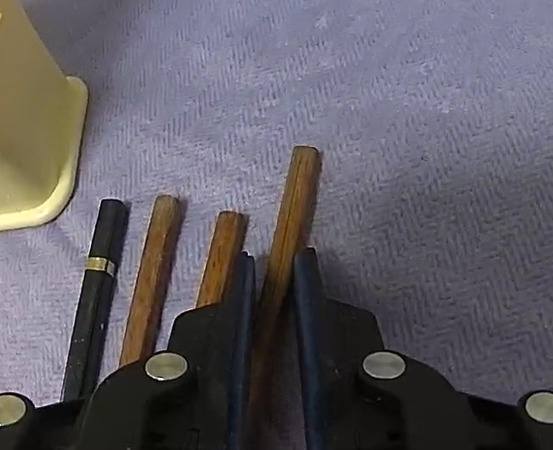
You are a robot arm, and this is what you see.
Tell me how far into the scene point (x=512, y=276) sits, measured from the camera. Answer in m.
Depth: 0.115 metres.

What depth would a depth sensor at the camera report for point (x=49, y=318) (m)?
It's 0.146 metres away.

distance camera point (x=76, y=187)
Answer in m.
I'd say 0.165 metres.

